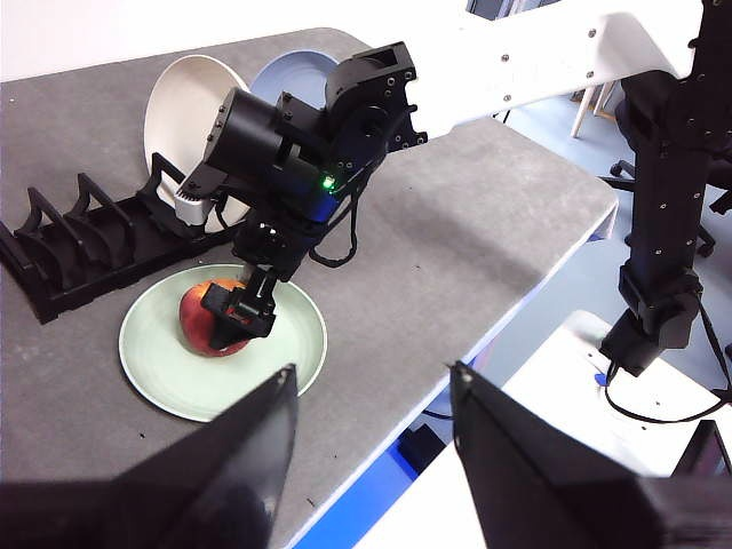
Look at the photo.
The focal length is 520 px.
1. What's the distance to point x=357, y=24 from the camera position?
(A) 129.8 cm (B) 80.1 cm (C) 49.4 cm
(A) 129.8 cm
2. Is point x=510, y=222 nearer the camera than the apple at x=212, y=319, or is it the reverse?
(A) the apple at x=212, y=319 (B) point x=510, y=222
(A) the apple at x=212, y=319
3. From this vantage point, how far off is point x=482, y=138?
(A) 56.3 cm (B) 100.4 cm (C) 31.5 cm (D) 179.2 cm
(B) 100.4 cm
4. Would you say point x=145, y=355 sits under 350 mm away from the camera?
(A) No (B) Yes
(A) No
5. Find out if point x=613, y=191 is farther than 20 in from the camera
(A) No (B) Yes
(B) Yes
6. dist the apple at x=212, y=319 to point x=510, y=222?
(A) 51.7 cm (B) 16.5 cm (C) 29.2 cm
(A) 51.7 cm
